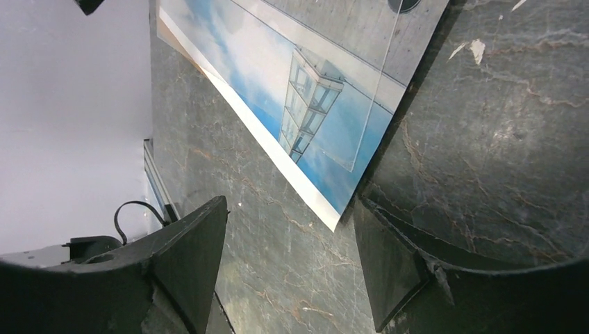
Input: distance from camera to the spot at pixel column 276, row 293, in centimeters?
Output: 24.1 centimeters
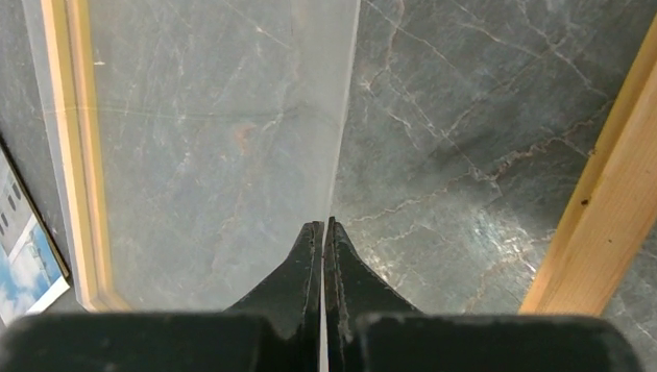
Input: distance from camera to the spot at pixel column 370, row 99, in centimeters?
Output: 17.3 centimeters
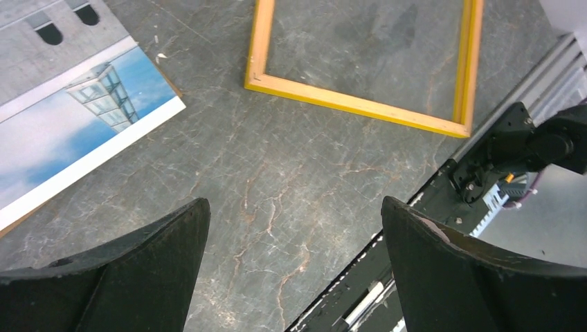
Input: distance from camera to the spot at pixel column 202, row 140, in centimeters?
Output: 32.5 centimeters
